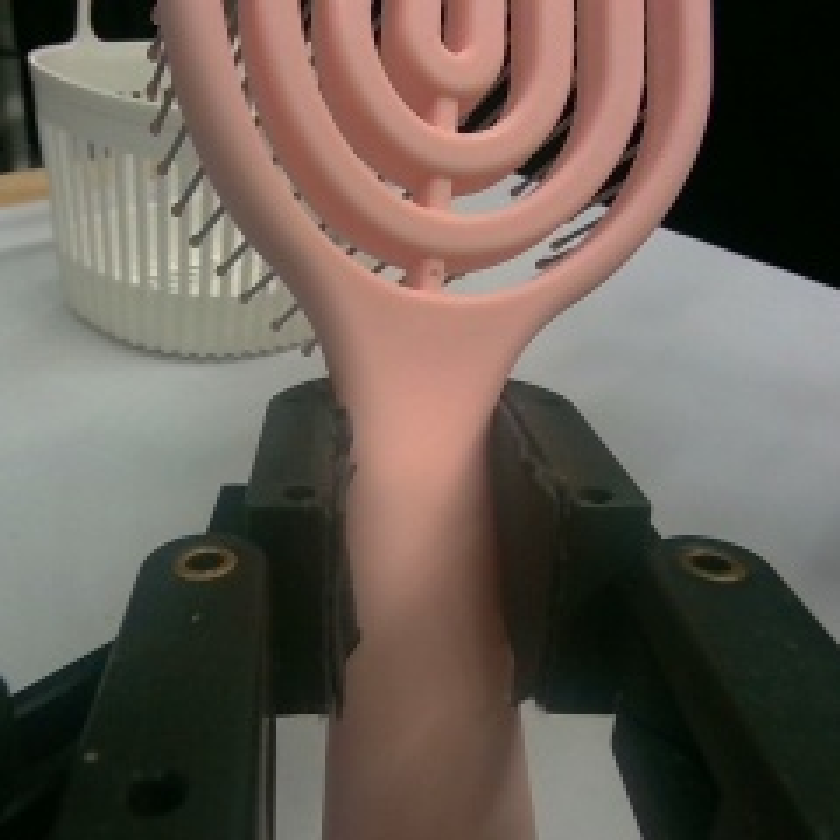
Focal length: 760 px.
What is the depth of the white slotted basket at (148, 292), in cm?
28.4
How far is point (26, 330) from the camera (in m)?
0.317
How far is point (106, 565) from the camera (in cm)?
22.1
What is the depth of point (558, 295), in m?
0.086
